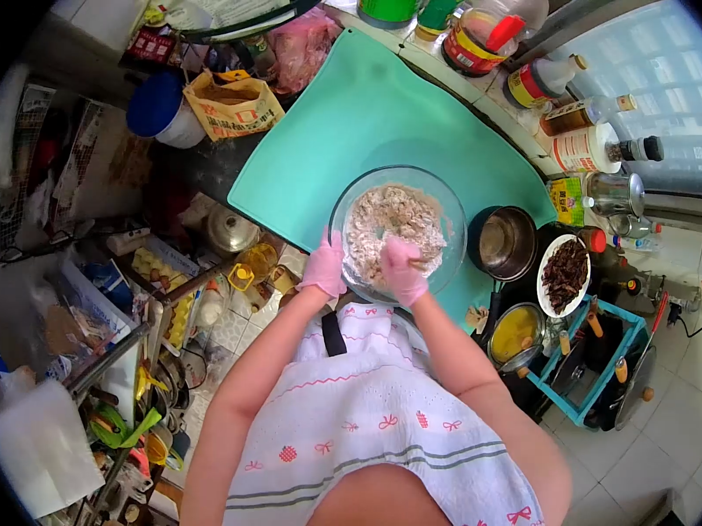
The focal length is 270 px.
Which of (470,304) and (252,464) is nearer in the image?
(252,464)

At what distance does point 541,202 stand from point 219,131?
779mm

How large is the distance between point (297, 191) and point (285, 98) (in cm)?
22.5

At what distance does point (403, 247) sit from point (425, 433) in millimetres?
282

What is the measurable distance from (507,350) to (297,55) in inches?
35.21

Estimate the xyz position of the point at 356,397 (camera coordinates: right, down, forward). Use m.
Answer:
(0.004, 0.137, 0.253)

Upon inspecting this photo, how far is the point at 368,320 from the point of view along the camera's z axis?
0.480m

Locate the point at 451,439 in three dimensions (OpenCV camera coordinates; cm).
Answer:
(9.3, 16.6, 20.2)

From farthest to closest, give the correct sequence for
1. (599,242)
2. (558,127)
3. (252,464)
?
(599,242) → (558,127) → (252,464)

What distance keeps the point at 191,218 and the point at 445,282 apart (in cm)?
99.2

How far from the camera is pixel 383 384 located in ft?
0.875

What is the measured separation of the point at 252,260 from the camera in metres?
1.311

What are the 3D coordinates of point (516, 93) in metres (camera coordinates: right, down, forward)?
(0.327, -0.352, 0.393)

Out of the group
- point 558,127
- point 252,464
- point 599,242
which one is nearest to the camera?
point 252,464

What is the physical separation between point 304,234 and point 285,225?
0.164 ft

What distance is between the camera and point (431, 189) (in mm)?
516

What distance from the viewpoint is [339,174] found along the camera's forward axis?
0.587 metres

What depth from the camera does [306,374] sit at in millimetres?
309

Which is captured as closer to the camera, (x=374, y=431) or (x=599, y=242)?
(x=374, y=431)

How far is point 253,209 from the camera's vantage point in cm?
57.1

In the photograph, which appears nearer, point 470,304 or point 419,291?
point 419,291

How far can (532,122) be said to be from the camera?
1.459 feet

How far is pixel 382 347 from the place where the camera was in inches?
16.98
